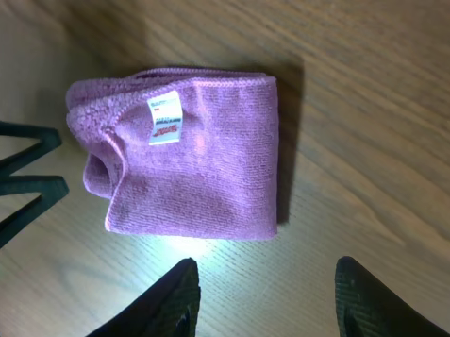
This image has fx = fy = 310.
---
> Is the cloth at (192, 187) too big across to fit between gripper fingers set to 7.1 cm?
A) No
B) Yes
B) Yes
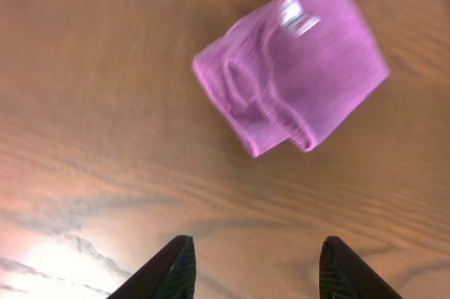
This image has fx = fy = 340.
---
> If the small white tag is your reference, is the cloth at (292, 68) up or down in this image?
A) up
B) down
B) down
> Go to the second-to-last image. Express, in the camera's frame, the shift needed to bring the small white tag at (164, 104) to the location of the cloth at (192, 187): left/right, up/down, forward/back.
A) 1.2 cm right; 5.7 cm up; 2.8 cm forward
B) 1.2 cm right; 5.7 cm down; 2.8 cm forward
B) 1.2 cm right; 5.7 cm down; 2.8 cm forward
